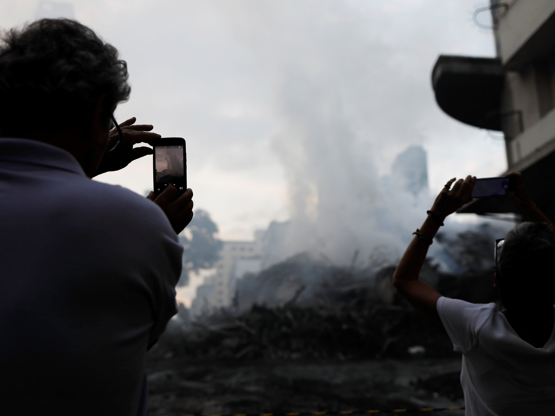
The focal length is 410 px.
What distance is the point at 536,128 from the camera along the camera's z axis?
9.97 metres

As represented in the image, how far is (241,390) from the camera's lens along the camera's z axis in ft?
32.1

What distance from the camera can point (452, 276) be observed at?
15459 mm

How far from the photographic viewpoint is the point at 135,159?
1436mm

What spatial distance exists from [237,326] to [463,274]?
931 centimetres

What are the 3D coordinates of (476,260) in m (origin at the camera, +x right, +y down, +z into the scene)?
(9.88, 2.62, 20.05)

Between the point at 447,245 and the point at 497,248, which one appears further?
the point at 447,245

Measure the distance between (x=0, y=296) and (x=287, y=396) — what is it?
30.2ft

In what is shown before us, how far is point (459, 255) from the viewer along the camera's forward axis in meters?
20.6

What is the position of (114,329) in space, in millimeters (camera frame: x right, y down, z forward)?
(-303, 225, 762)

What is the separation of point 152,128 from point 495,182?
143 centimetres

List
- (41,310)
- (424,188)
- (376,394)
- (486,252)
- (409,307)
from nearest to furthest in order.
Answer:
(41,310)
(376,394)
(409,307)
(486,252)
(424,188)

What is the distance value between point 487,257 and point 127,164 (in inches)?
859

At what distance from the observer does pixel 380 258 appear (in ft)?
73.9

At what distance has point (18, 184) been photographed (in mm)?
790

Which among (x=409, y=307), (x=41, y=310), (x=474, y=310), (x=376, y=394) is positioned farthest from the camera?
(x=409, y=307)

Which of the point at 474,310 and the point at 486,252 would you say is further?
the point at 486,252

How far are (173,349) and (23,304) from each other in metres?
15.5

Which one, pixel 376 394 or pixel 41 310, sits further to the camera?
pixel 376 394

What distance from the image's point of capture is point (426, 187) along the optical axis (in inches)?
1278

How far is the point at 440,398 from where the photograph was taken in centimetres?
832

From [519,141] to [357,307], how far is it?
767 centimetres

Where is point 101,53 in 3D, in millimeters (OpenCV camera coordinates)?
(-396, -347, 923)
